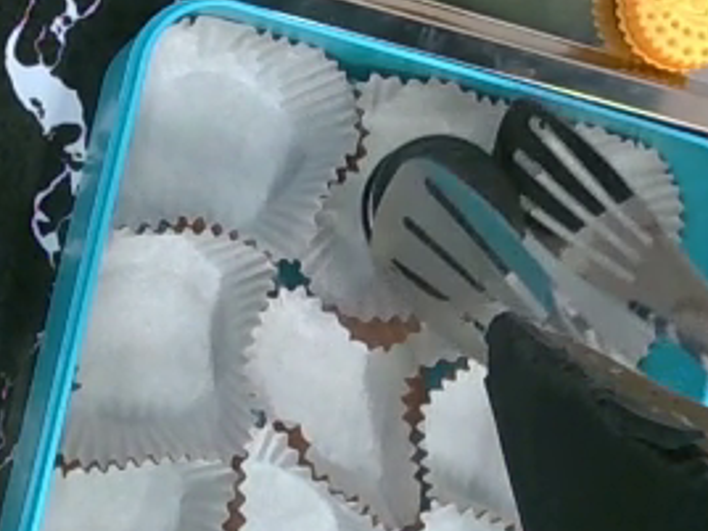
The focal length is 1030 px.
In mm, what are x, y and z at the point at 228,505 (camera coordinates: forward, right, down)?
(293, -36, 68)

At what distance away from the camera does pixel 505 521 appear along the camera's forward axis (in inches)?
12.75

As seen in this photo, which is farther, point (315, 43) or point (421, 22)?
point (421, 22)

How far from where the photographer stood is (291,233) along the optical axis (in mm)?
299

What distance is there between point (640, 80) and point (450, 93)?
0.09 meters

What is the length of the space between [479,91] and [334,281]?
7.0 centimetres

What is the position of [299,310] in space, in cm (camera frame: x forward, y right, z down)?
(29.9, -1.6, 1.3)

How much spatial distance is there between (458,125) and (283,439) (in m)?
0.11

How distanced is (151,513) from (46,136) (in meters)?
0.11

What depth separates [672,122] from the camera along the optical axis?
0.37m

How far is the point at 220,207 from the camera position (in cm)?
31.2

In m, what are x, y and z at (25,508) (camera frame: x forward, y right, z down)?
(0.249, -0.081, 0.060)

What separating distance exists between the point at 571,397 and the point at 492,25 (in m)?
0.24

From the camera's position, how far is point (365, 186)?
305 mm

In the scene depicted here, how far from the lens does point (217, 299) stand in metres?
0.31

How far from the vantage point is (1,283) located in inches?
11.57

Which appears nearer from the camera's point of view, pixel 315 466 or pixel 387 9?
pixel 315 466

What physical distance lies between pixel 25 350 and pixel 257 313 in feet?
0.23

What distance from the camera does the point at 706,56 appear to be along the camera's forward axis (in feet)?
1.19

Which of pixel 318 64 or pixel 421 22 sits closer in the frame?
pixel 318 64

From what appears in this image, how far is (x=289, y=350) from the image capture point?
0.30 meters
